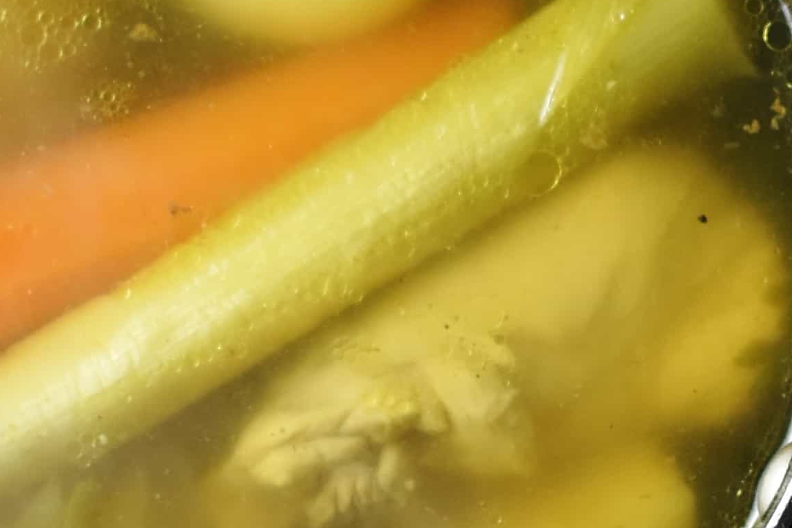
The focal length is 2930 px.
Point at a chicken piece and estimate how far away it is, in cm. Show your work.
Position in the image: (536, 339)
Endpoints: (215, 476), (775, 237)
Size in the image = sqrt((775 - 215)**2 + (476 - 237)**2) = 609 px
True size ~ 10.2 cm
Depth = focal length * true size / size in the image = 2930 * 10.2 / 609 = 49.1 cm
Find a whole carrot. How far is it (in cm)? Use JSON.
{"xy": [22, 237], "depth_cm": 49.6}
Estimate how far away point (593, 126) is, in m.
0.49
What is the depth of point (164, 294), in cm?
49.2
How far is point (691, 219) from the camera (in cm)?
49.1
